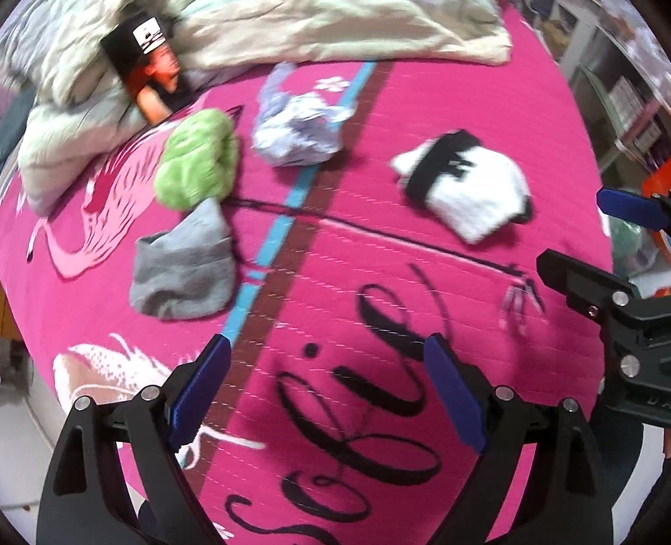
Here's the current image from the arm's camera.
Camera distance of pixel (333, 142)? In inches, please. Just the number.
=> 6.8
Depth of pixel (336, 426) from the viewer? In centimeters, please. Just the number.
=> 14.5
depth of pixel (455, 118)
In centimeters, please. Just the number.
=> 19.9
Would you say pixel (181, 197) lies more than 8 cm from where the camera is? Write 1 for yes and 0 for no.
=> 1
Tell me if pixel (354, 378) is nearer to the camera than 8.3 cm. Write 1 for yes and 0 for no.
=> 0
